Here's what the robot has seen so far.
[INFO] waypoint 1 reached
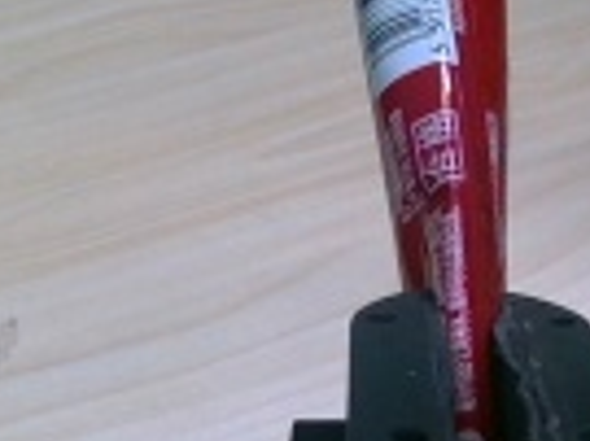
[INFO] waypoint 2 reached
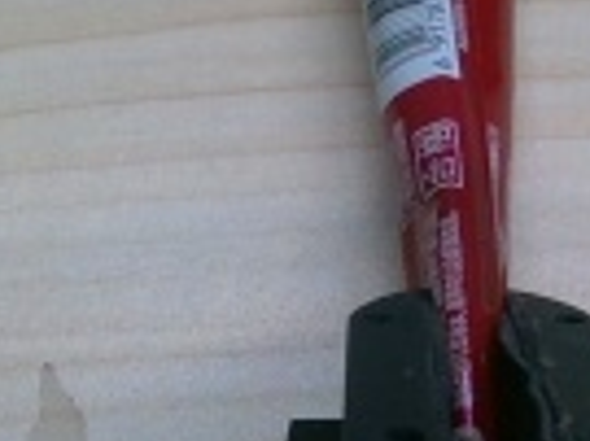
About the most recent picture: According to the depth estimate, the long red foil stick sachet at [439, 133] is 0.102 m from the camera.
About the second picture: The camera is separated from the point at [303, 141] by 0.134 m.
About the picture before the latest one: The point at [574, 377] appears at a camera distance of 0.084 m.
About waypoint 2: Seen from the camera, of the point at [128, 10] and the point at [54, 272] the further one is the point at [128, 10].
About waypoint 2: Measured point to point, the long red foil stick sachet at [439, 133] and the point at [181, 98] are 0.049 m apart.
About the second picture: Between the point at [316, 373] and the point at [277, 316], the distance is 0.009 m.
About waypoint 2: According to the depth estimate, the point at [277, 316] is 0.121 m from the camera.
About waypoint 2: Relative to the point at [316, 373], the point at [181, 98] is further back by 0.023 m.
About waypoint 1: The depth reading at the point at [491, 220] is 0.105 m.
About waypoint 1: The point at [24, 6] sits 0.379 m from the camera.
